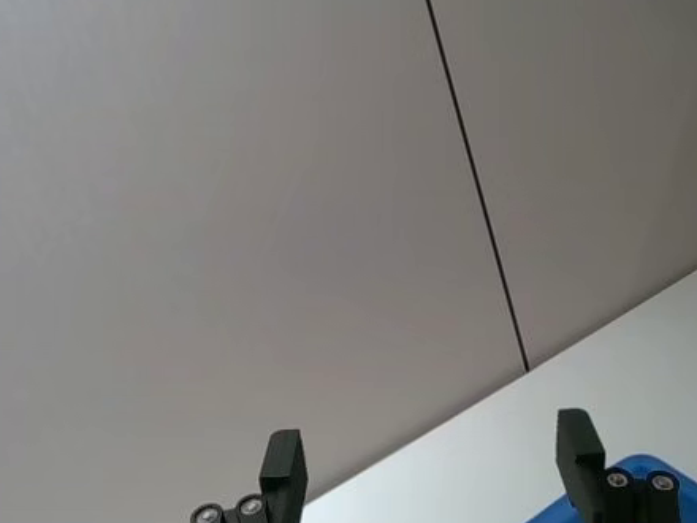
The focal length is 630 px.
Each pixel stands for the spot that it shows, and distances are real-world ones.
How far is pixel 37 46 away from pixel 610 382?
0.505 meters

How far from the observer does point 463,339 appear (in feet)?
1.858

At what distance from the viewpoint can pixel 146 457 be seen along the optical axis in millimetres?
476

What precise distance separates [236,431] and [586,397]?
0.292 meters

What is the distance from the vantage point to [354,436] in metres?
0.540

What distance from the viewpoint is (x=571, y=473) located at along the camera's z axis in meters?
0.160

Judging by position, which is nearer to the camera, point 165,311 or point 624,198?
point 165,311

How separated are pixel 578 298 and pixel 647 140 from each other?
17.6 cm

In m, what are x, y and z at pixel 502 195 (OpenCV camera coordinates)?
(0.140, -0.060, 0.553)

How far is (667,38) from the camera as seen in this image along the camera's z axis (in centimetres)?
58.6

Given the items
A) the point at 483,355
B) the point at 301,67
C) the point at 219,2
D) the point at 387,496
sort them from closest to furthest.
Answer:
the point at 219,2, the point at 301,67, the point at 387,496, the point at 483,355

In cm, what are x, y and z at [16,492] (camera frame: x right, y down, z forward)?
(-22.0, 15.3, 44.5)

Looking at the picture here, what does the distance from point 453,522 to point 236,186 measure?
0.950 ft

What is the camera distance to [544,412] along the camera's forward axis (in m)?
0.527

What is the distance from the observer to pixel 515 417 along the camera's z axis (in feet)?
1.749

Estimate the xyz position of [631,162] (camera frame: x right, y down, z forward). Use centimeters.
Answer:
(28.5, -9.9, 60.0)

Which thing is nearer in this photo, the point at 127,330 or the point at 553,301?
the point at 127,330

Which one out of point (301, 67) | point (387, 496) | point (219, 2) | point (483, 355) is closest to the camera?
point (219, 2)

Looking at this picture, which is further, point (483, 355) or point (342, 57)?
point (483, 355)

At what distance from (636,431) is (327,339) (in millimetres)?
253

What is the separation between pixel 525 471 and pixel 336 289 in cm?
20.3

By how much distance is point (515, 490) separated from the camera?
458 millimetres

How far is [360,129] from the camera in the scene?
0.493 metres
